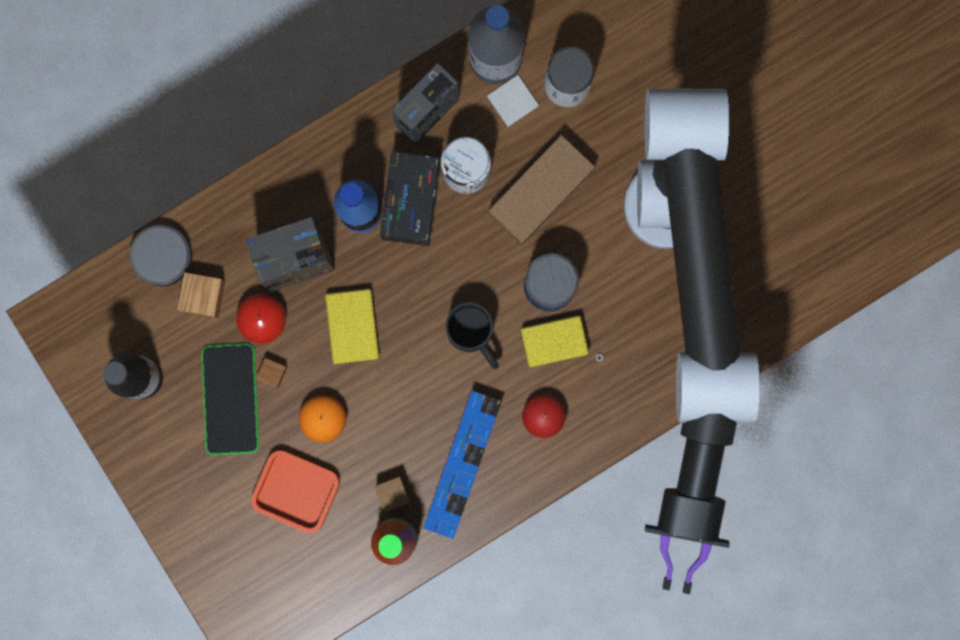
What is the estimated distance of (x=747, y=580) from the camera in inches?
143.54

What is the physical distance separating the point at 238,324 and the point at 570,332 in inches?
18.31

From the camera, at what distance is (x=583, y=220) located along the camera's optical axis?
3040 mm

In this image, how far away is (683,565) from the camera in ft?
11.97

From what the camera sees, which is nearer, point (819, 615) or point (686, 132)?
point (686, 132)

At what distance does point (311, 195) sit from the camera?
3041mm

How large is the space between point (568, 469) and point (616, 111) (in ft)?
1.69

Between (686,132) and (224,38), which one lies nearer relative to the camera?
(686,132)

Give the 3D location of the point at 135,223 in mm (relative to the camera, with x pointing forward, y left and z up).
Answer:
(3678, 594, 166)

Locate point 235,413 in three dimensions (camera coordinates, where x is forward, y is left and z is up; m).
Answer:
(3.017, 0.346, -0.132)

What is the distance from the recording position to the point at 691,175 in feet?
8.94

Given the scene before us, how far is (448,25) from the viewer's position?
12.128 ft

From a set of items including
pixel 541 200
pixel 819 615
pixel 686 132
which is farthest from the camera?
pixel 819 615

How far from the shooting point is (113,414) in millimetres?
3025

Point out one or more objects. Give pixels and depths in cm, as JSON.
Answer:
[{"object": "jar", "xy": [466, 165], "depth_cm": 292.4}, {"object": "phone", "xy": [230, 399], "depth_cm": 301.8}]

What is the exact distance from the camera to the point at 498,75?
297.6 cm

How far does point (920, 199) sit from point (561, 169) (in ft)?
1.70

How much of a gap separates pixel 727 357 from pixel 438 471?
487mm
